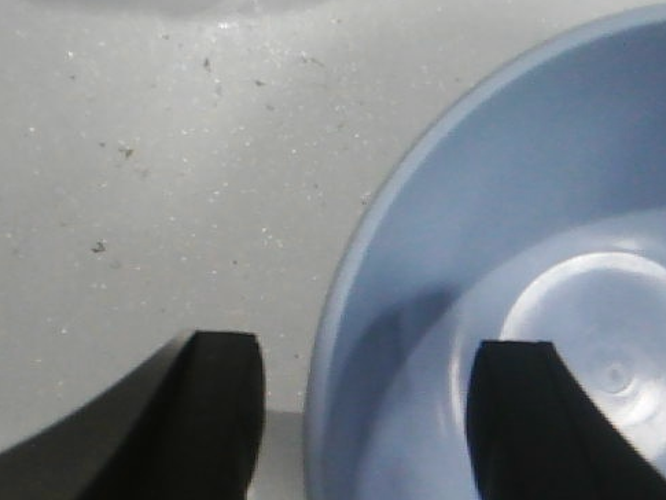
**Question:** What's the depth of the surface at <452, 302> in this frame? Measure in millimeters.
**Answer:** Around 150 mm

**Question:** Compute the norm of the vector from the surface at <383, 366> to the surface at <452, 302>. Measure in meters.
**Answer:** Around 0.024 m

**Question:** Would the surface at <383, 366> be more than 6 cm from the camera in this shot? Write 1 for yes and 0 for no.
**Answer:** 1

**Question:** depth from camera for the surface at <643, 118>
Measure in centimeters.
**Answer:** Around 12.7 cm

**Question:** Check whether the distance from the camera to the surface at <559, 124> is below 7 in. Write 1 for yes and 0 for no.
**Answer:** 1

